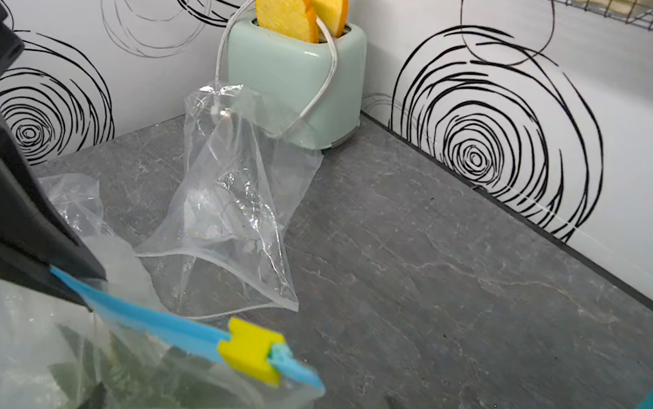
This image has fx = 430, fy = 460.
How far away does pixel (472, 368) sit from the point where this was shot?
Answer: 46.3 cm
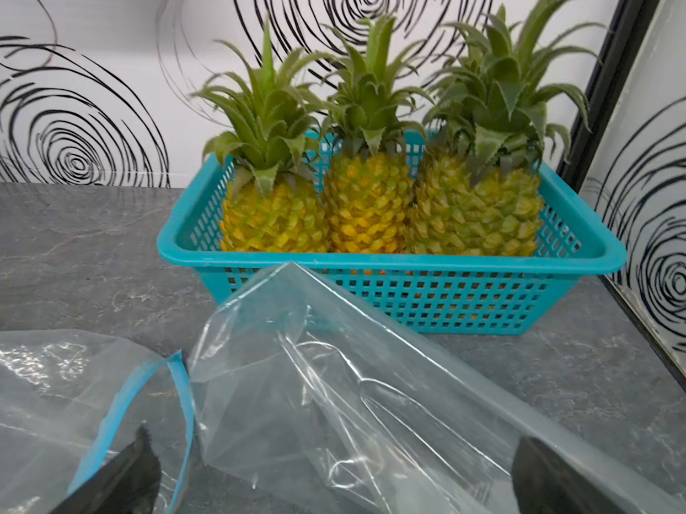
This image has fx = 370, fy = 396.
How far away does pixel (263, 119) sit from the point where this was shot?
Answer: 26.2 cm
